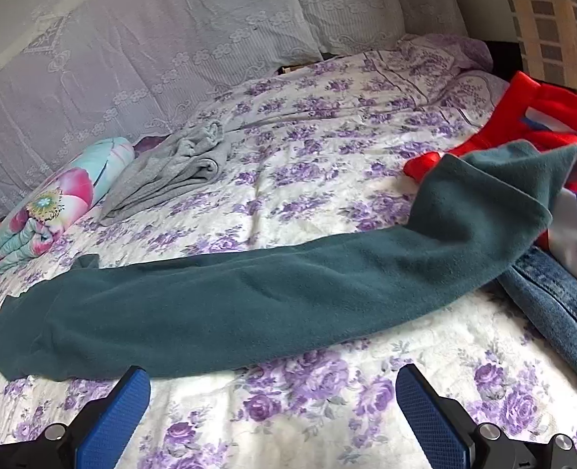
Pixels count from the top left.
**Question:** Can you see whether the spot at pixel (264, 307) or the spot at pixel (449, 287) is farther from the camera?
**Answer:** the spot at pixel (264, 307)

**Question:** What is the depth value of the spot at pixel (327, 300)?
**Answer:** 18.5 centimeters

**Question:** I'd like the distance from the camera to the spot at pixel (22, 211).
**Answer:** 47.1 centimeters

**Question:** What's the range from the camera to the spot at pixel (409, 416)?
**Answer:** 8.8 centimeters

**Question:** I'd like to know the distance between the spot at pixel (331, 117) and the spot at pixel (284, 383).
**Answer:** 54.8 centimeters

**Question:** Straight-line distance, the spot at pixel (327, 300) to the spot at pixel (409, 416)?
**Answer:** 10.1 centimeters

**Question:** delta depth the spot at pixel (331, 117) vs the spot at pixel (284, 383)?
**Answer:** 43.5 centimeters

